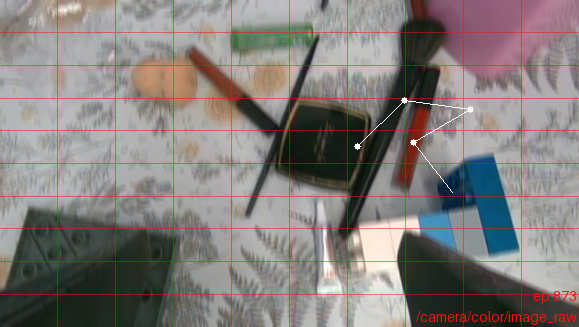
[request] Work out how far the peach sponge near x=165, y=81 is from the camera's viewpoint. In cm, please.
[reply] 35.6 cm.
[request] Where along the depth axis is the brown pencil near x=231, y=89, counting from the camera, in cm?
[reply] 37.8 cm.
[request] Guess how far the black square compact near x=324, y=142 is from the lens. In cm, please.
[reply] 35.4 cm.
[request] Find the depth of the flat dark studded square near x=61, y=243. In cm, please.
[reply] 35.4 cm.
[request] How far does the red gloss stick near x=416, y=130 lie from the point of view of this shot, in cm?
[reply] 36.2 cm.
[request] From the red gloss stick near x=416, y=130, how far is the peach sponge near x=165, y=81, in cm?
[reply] 19.8 cm.
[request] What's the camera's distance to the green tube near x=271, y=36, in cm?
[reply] 38.4 cm.
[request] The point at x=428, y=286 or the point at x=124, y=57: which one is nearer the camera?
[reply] The point at x=428, y=286.
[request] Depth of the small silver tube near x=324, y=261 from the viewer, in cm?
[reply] 34.3 cm.
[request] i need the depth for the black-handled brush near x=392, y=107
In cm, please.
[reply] 36.5 cm.
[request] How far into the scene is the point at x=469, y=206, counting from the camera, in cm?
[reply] 30.8 cm.
